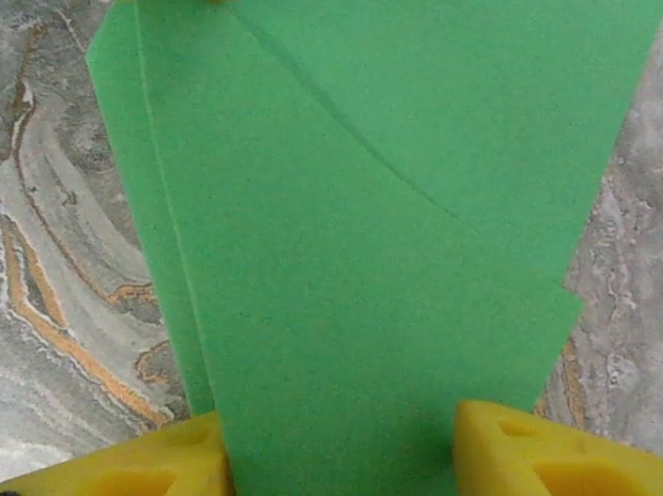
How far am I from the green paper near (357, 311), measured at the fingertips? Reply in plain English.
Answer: I'd put it at 2.0 cm.
